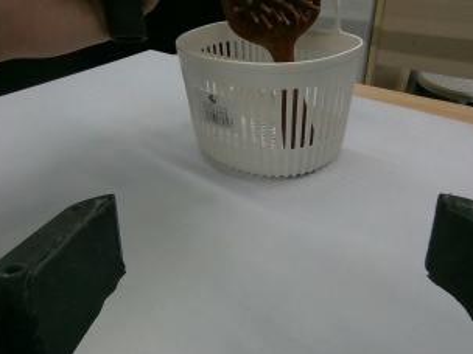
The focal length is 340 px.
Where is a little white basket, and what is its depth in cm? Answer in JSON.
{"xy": [259, 100], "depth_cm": 24.8}
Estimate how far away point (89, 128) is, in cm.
39.8
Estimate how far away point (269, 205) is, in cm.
26.7
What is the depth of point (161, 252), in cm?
23.3
